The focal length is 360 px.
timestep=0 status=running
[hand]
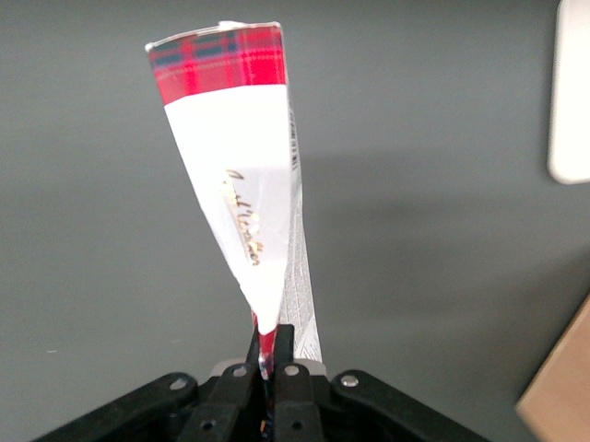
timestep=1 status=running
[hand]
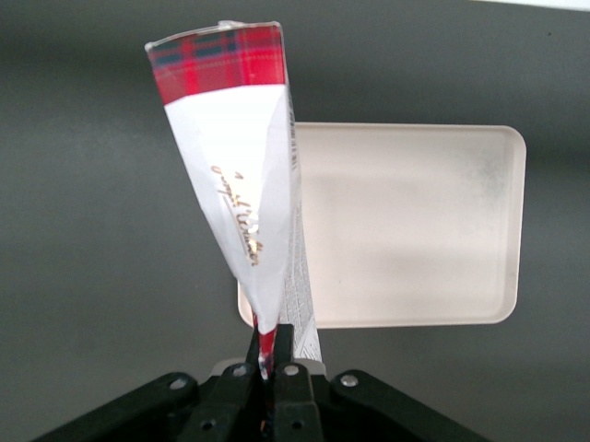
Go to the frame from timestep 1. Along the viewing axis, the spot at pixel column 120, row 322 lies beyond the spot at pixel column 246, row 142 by 34.4 cm.
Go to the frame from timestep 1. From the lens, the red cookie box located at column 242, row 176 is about 12.2 cm away.
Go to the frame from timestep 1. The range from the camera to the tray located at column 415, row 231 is 47.8 cm.
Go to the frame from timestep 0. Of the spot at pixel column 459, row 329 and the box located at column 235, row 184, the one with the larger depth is the spot at pixel column 459, row 329.
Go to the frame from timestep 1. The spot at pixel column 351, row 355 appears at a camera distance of 48.9 cm.
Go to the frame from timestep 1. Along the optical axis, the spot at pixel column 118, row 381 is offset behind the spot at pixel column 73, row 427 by 38.3 cm.
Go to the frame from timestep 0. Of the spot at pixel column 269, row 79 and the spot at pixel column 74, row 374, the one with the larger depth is the spot at pixel column 74, row 374.
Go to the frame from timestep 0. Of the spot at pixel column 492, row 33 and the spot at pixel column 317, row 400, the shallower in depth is the spot at pixel column 317, row 400.
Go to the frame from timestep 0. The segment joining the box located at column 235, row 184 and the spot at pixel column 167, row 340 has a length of 54.7 cm.
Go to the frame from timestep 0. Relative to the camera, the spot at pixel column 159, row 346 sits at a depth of 59.6 cm.
